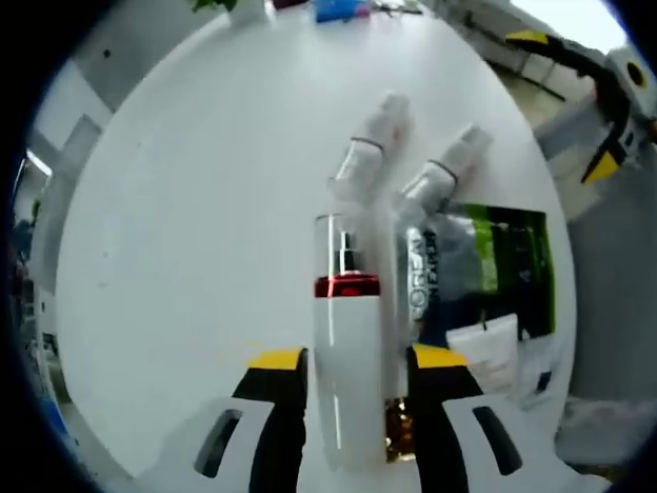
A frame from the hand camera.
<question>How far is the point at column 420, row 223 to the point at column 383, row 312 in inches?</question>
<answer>2.8 inches</answer>
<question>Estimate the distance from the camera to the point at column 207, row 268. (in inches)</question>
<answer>6.8 inches</answer>
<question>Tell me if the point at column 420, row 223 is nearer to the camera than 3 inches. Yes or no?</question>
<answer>no</answer>
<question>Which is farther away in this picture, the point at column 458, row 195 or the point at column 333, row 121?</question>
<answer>the point at column 333, row 121</answer>
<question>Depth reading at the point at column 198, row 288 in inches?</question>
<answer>6.6 inches</answer>
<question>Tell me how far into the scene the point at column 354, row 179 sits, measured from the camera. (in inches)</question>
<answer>5.9 inches</answer>
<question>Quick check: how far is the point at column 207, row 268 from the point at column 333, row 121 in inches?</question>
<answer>7.1 inches</answer>
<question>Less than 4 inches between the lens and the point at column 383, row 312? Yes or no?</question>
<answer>no</answer>
